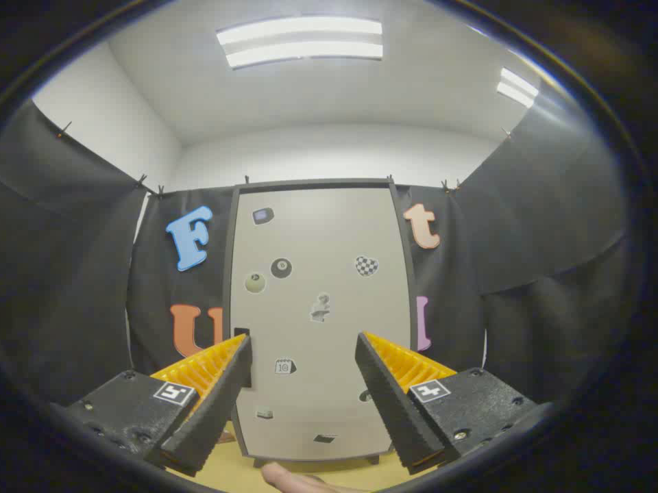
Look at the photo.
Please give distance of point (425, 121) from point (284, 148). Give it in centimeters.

about 155.0 cm

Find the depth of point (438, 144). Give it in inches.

about 74.1 in

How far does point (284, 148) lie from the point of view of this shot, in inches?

about 70.9 in

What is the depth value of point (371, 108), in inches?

about 70.4 in

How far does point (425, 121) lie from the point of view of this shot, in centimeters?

about 189.6 cm

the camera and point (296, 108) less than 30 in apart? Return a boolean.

false

